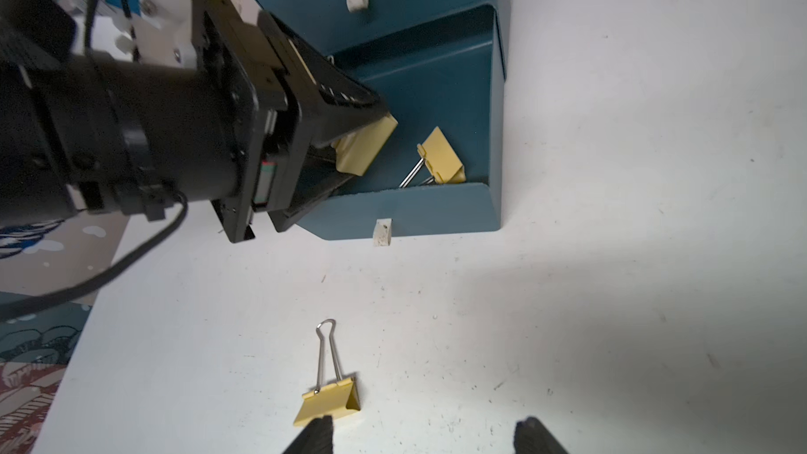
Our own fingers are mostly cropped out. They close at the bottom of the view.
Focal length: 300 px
Q: how far are the fingertips from the yellow clip located at (333, 400) in millimetres? approximately 168 millimeters
